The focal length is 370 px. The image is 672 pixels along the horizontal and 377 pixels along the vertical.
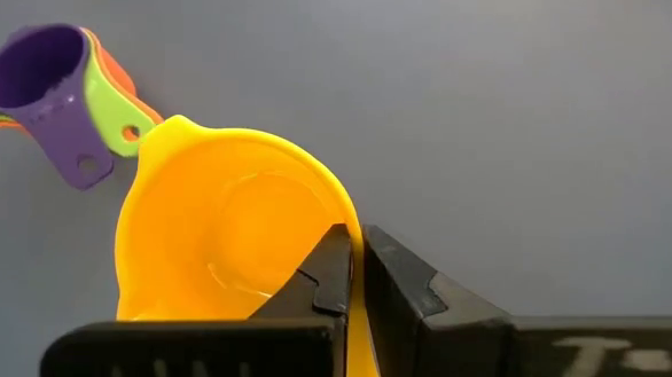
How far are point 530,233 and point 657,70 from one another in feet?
0.467

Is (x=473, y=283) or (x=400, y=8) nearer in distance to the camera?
(x=473, y=283)

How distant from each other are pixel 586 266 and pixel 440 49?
0.567 feet

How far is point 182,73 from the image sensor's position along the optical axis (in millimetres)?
312

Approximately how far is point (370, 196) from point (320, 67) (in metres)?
0.118

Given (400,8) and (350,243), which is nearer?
(350,243)

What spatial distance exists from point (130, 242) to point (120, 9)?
0.354 m

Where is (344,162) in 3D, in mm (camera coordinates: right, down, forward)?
(6, -18, 249)

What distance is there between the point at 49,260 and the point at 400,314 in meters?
0.286

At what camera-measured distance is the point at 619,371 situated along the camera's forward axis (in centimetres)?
3.6

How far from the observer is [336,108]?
0.269m

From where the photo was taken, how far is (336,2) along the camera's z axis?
12.46 inches

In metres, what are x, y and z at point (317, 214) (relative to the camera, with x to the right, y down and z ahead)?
(-0.007, 0.009, 0.135)

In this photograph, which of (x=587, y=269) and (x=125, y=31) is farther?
(x=125, y=31)

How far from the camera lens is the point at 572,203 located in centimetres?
21.2

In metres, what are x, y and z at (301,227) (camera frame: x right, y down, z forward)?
(-0.013, 0.014, 0.136)

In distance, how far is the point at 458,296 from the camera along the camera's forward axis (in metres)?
0.065

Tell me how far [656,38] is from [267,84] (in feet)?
0.890

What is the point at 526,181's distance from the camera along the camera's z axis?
0.729 feet

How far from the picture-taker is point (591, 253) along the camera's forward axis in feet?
0.653

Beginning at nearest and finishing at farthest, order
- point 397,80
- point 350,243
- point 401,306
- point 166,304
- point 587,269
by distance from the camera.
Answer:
1. point 401,306
2. point 350,243
3. point 166,304
4. point 587,269
5. point 397,80

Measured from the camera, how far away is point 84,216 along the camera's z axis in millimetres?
267

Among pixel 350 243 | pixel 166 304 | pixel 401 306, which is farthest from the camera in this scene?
pixel 166 304
